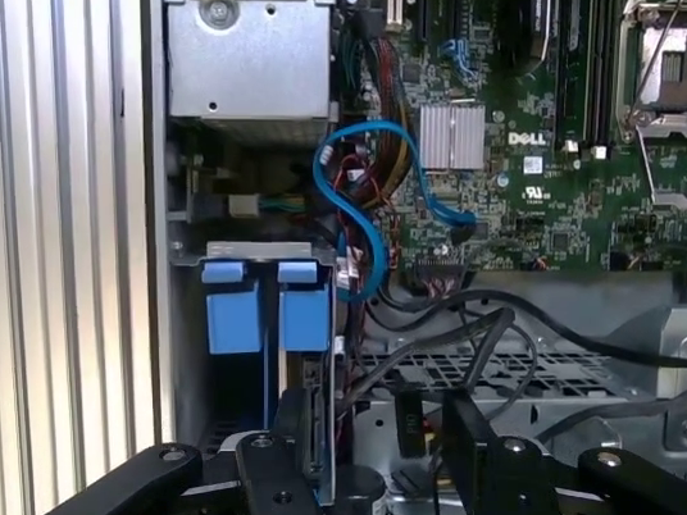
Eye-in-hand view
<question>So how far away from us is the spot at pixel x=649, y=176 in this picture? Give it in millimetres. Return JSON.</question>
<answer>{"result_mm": 355}</answer>
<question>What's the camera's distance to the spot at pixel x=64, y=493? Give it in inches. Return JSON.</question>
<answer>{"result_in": 14.5}</answer>
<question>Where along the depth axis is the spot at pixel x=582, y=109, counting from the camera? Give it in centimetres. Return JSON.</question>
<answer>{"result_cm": 32.8}</answer>
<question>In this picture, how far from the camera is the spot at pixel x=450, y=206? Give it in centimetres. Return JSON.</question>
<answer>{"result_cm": 35.4}</answer>
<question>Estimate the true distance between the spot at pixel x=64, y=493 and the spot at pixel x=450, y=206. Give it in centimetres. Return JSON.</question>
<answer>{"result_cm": 35.1}</answer>
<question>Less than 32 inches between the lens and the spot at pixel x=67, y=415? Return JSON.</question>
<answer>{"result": true}</answer>
